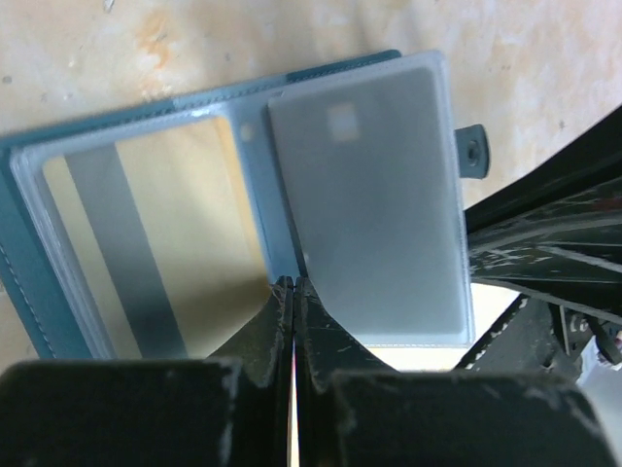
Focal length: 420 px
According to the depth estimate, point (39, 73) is 105 millimetres from the camera.
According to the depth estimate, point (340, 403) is 33 millimetres from the camera.
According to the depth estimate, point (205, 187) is 133 millimetres from the camera.
